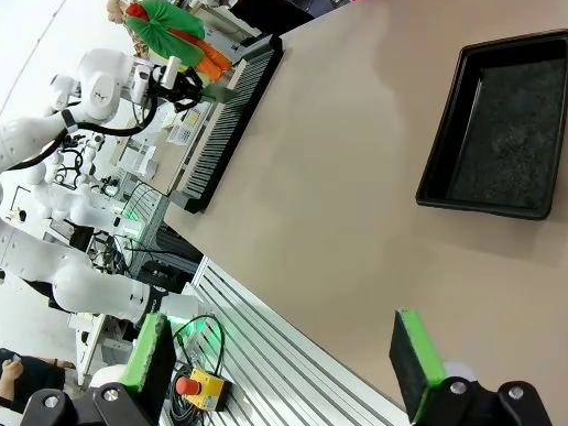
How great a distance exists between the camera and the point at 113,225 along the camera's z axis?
2.00 metres

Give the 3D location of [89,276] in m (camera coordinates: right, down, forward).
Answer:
(-0.471, 0.157, 0.876)

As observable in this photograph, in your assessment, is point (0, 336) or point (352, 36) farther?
point (0, 336)

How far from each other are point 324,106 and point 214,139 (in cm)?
43.7

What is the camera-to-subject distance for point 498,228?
1.007ft

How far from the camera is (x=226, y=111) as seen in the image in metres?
1.03

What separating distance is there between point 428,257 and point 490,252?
66 millimetres

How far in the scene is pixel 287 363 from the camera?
0.68 m

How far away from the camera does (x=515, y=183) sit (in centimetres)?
29.7

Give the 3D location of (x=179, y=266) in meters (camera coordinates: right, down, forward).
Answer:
(-0.566, 0.296, 2.099)

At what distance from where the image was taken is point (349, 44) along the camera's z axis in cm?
66.5

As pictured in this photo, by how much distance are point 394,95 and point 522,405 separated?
0.48 meters

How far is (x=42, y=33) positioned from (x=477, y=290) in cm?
575.5

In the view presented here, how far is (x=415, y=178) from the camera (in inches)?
16.27

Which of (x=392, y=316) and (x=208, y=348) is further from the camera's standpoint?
(x=208, y=348)

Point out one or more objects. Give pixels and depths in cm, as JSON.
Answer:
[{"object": "shallow black tray", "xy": [500, 122], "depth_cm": 33.2}, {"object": "tabletop", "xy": [357, 221], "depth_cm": 46.5}]

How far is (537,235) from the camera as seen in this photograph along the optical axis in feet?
0.90

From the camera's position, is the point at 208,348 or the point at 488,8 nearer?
the point at 488,8
